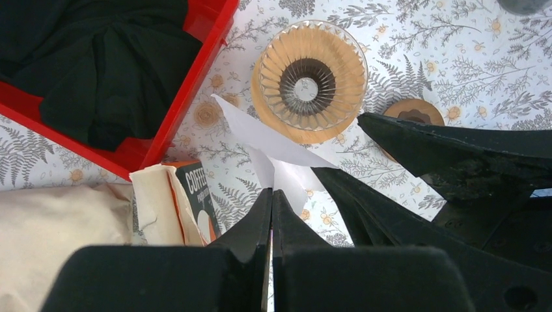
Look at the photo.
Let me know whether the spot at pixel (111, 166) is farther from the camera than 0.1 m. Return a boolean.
True

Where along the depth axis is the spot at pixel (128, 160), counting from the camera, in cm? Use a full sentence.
In this image, the depth of the spot at pixel (128, 160) is roughly 39.6 cm.

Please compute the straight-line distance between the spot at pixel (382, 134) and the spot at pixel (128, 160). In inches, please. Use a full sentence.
The segment joining the spot at pixel (382, 134) and the spot at pixel (128, 160) has a length of 14.0 in.

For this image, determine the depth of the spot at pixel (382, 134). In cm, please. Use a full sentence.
The depth of the spot at pixel (382, 134) is 17.2 cm.

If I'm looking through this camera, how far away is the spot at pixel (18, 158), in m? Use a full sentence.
The distance between the lens and the spot at pixel (18, 158) is 0.447 m.

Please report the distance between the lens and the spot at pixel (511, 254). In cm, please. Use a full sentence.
The range from the camera to the spot at pixel (511, 254) is 11.2 cm.

